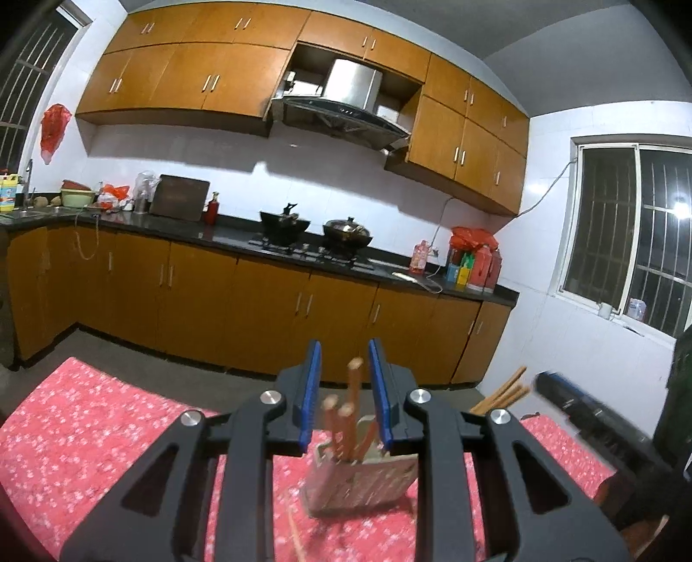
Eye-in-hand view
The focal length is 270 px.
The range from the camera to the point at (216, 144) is 1.55 m.
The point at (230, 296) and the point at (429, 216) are 1.60 m apart.
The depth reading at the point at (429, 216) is 2.04 m.
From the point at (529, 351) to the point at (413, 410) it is 2.01 m.
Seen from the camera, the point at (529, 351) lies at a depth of 1.54 m.
